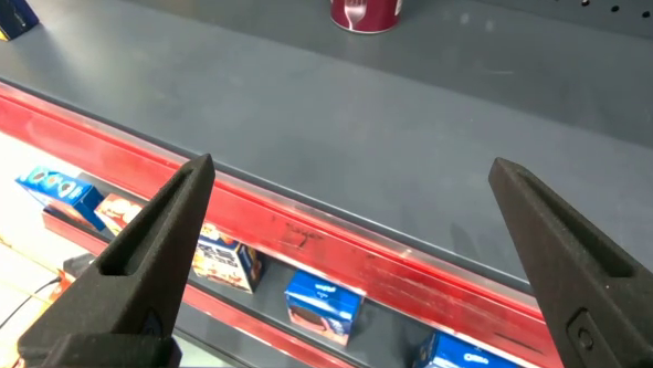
The spot at pixel (569, 10) is at a depth of 37.4 centimetres.
Measured from the camera, the farther of the spot at pixel (651, 222) and the spot at pixel (465, 96) is the spot at pixel (465, 96).
The range from the camera to the spot at pixel (592, 260) is 8.1 centimetres.
